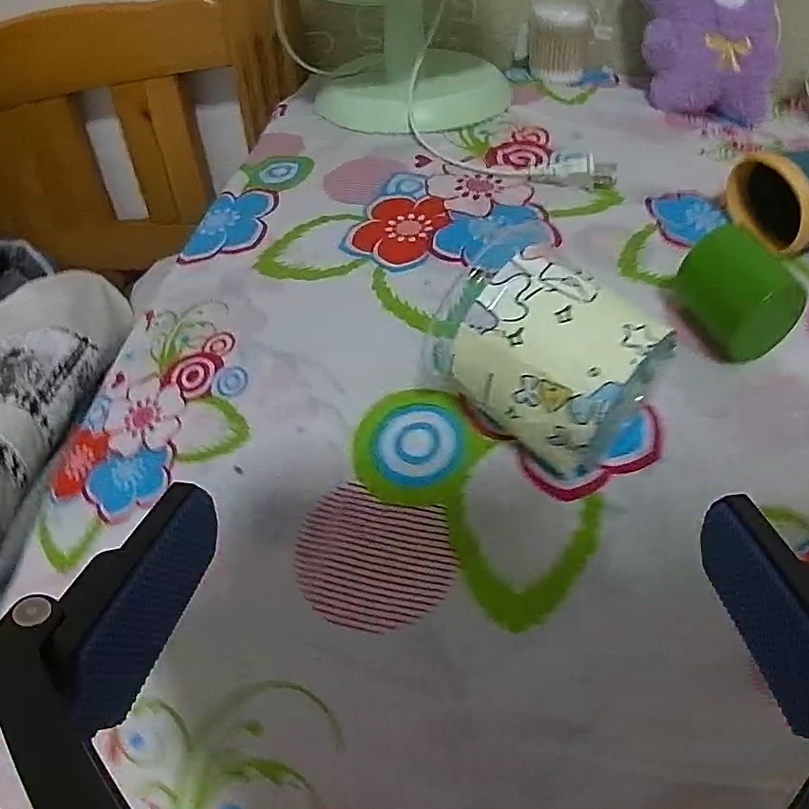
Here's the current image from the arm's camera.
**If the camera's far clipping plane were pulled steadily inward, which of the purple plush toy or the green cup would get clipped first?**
The purple plush toy

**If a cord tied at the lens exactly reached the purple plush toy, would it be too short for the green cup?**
No

